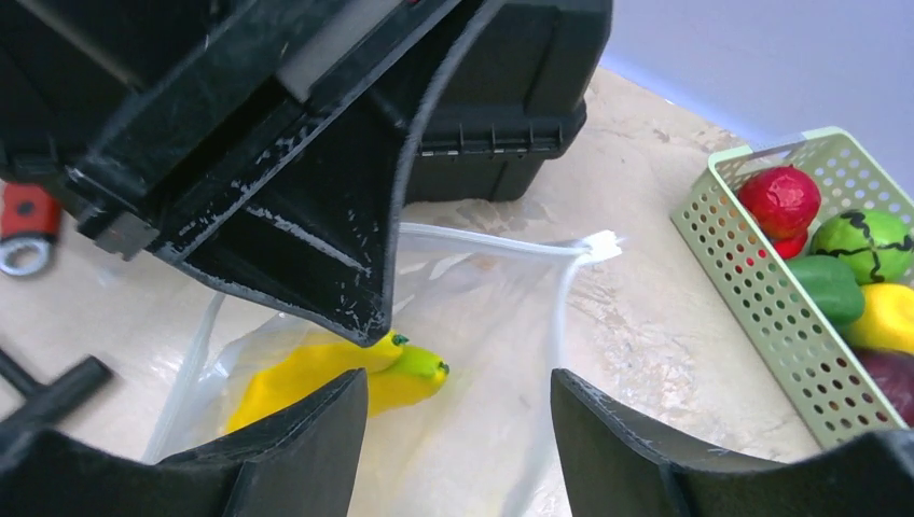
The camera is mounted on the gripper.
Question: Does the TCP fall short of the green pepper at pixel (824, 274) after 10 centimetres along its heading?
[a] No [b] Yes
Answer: b

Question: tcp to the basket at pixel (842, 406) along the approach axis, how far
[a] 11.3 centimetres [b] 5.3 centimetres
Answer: a

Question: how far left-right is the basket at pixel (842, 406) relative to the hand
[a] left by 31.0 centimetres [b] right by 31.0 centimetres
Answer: b

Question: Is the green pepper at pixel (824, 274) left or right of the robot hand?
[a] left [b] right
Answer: b

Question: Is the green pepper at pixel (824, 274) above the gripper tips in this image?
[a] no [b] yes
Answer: b

